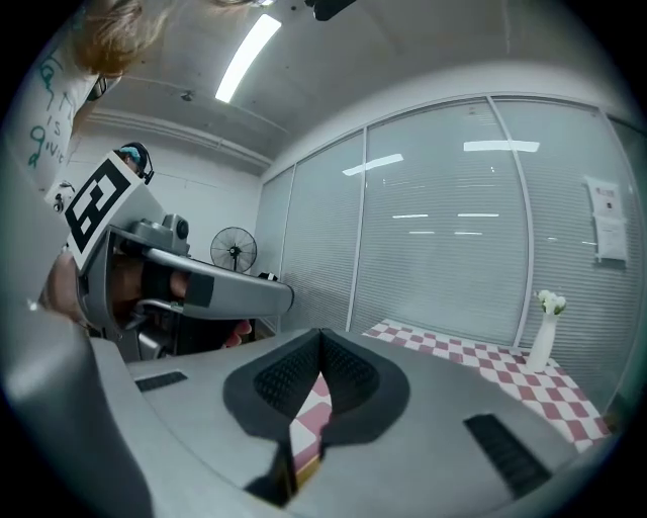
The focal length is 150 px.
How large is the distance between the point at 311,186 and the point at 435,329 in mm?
1685

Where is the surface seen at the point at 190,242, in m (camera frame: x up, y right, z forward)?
(0.214, -2.160, 1.989)

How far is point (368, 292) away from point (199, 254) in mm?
2592

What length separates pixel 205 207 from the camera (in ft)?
6.985

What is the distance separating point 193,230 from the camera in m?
2.017

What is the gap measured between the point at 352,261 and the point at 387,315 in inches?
18.49

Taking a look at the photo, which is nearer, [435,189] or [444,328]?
[444,328]

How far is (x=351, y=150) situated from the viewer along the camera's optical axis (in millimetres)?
1261

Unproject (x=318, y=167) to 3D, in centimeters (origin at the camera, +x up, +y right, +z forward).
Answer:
(98.5, -6.1, 156.3)

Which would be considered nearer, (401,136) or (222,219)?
(401,136)

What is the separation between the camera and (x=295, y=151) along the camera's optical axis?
1942 millimetres

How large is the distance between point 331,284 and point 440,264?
84.1 centimetres

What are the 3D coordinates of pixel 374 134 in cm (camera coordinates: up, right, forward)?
(106.7, 43.9, 109.3)

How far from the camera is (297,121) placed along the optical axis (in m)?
2.005

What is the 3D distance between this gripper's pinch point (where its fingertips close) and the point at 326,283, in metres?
1.249

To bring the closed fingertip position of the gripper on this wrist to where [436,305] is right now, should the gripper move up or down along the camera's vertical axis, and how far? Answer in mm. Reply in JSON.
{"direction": "down", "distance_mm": 230}

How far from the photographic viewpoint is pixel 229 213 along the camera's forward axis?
240.4 cm

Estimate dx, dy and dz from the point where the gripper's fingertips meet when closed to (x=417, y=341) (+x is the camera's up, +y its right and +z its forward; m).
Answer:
(-0.360, 0.452, 0.503)

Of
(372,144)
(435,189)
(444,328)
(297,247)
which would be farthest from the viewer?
(297,247)

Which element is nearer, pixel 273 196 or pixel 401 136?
pixel 401 136

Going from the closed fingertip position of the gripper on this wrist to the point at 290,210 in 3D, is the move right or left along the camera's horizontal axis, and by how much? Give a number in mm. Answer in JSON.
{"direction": "left", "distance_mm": 419}

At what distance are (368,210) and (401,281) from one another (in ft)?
1.866

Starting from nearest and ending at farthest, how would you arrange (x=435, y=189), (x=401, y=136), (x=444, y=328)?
(x=444, y=328)
(x=435, y=189)
(x=401, y=136)

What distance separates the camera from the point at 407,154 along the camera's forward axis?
89.6 cm

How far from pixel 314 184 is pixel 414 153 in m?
1.032

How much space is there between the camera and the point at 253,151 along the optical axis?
2.177 metres

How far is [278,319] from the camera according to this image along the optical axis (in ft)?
6.094
